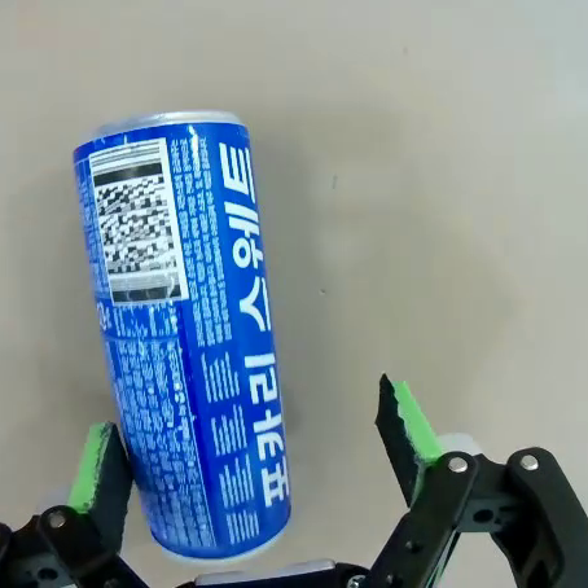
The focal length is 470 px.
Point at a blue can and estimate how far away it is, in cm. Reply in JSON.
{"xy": [165, 180], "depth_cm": 11.5}
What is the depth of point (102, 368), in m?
0.178
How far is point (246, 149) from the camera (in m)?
0.129
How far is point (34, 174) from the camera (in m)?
0.165
